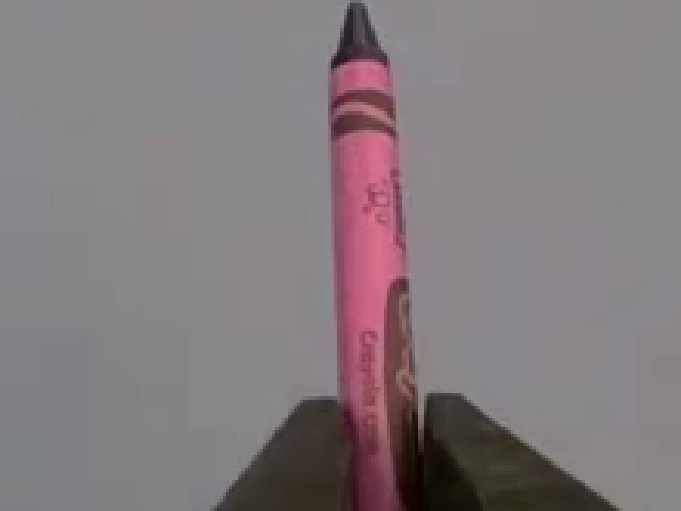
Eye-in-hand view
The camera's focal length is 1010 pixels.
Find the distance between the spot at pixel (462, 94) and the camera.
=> About 10.7 in from the camera.
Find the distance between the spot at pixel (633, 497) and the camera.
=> About 9.6 in from the camera.
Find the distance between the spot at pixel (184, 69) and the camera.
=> About 10.0 in from the camera.
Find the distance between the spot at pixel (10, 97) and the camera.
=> About 9.5 in from the camera.
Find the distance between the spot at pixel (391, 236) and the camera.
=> About 4.6 in from the camera.
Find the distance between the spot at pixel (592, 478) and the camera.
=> About 9.6 in from the camera.
